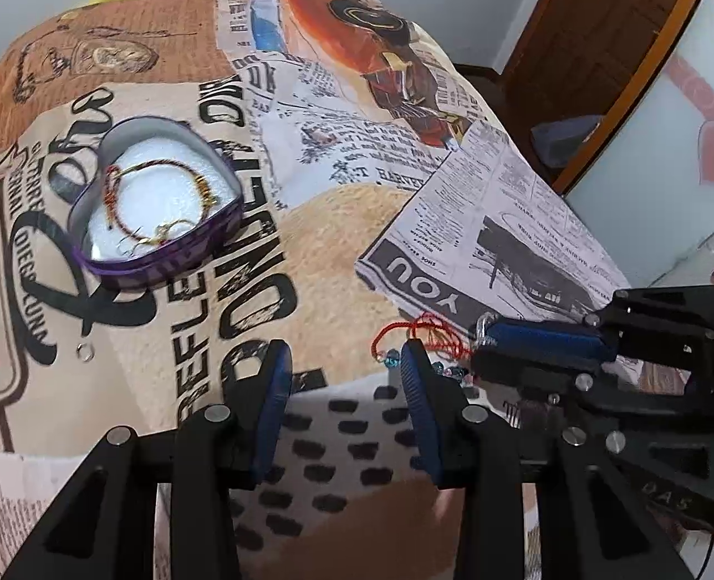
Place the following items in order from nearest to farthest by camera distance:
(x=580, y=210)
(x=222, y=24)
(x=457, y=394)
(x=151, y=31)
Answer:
(x=457, y=394), (x=151, y=31), (x=222, y=24), (x=580, y=210)

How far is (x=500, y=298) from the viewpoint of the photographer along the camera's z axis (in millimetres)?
186

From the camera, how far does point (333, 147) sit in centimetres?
22.4

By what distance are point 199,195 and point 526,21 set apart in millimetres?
2209

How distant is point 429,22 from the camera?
1.301m

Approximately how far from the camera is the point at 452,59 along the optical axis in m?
1.592

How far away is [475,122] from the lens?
1.161ft

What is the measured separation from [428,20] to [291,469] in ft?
6.164

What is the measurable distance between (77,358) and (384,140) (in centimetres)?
26.1

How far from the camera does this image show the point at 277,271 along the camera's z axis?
0.158 metres

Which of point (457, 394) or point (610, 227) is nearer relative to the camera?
point (457, 394)

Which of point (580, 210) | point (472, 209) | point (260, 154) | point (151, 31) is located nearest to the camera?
point (260, 154)

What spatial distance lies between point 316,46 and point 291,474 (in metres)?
0.560

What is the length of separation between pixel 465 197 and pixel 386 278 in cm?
14.1

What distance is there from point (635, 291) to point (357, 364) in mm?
138

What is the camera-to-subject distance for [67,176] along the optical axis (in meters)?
0.159

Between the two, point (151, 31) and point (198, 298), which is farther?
point (151, 31)

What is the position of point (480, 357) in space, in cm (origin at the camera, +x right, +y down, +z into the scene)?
(5.0, 2.8, 13.1)

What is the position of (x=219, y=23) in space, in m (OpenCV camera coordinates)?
(-0.234, -0.451, 0.413)

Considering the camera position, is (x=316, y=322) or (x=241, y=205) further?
(x=241, y=205)

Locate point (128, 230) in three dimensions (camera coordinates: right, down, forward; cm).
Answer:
(-12.1, -2.9, 15.0)

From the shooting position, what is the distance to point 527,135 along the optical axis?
5.020ft

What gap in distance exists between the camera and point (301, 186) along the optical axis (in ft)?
0.678
